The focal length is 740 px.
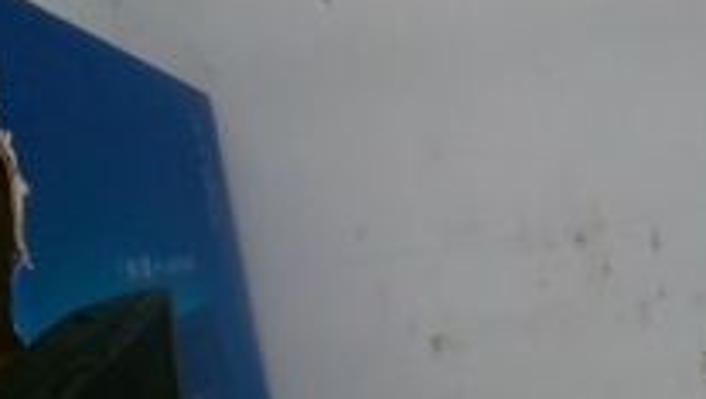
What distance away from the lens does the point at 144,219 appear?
0.25 meters

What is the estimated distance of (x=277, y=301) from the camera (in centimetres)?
33.1

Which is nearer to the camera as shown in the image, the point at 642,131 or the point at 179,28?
the point at 642,131

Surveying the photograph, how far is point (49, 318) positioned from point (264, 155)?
0.532 ft

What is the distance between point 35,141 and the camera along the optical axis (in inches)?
7.67

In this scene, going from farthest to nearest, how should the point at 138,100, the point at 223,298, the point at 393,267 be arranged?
the point at 393,267
the point at 223,298
the point at 138,100

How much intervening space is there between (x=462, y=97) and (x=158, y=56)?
0.13m

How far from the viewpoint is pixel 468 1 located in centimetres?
31.9

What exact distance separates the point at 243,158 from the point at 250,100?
25mm

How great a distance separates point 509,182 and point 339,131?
3.03 inches

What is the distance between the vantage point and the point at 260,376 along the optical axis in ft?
1.06

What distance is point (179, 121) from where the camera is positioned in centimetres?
29.7

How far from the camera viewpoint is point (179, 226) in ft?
0.90

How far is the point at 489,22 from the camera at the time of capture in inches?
12.51

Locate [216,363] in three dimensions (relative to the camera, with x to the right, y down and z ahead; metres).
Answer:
(-0.050, 0.061, 0.279)

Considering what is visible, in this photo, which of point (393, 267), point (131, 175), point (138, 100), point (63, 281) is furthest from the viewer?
point (393, 267)

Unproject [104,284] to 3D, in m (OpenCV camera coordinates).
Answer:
(-0.068, 0.024, 0.212)

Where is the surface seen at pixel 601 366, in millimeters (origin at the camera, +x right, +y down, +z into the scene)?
(108, 72, 306)

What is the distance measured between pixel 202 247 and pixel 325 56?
0.10 meters

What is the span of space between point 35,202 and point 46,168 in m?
0.01

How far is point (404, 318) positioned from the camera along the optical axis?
321mm

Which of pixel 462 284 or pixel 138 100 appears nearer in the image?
pixel 138 100

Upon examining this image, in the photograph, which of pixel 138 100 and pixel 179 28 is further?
pixel 179 28
